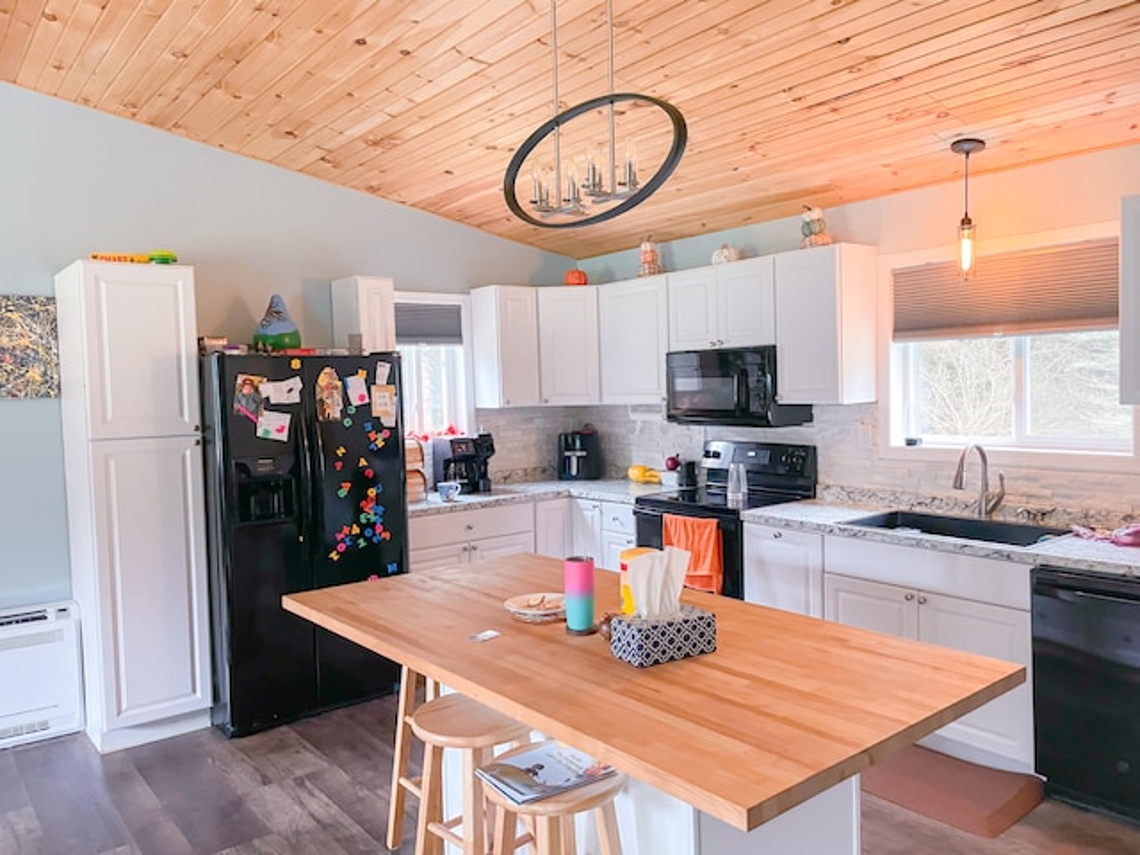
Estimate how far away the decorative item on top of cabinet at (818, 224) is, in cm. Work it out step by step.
Edges: (816, 207), (816, 247)
Actual size ≈ 18.7 cm
Size in the image = 247 - 207 = 40 px
Focal length ≈ 870 px
Depth = focal length × actual size / size in the image = 870 × 18.7 / 40 = 406.7 cm
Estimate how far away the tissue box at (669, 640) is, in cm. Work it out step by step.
Edges: (609, 645), (717, 629)
Actual size ≈ 24.2 cm
Size in the image = √((717 - 609)² + (645 - 629)²) = 109 px
Depth = focal length × actual size / size in the image = 870 × 24.2 / 109 = 193.2 cm
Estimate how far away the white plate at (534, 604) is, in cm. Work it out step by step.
Edges: (504, 608), (564, 604)
Actual size ≈ 16.3 cm
Size in the image = √((564 - 504)² + (608 - 604)²) = 60 px
Depth = focal length × actual size / size in the image = 870 × 16.3 / 60 = 236.3 cm
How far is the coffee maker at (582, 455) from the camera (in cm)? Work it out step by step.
Edges: (585, 424), (585, 480)
Actual size ≈ 35.9 cm
Size in the image = 480 - 424 = 56 px
Depth = focal length × actual size / size in the image = 870 × 35.9 / 56 = 557.7 cm
